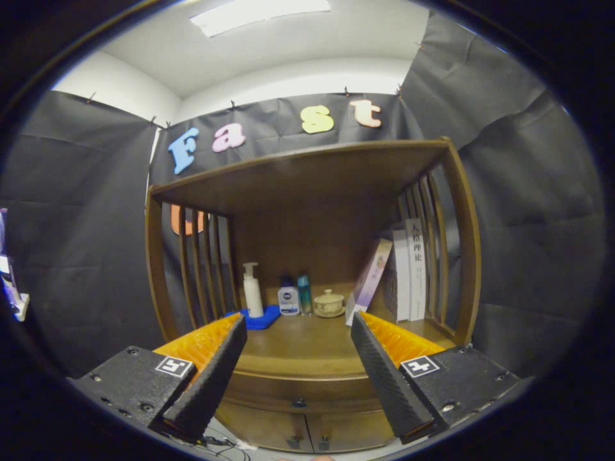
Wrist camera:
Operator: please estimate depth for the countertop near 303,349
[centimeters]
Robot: 34.4
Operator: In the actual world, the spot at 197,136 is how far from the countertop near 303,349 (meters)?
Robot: 1.493
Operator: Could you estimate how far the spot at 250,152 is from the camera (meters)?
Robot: 1.079
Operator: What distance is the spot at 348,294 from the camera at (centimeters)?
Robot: 57.4
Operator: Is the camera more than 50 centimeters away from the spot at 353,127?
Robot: Yes.
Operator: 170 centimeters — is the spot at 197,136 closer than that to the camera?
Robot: Yes.
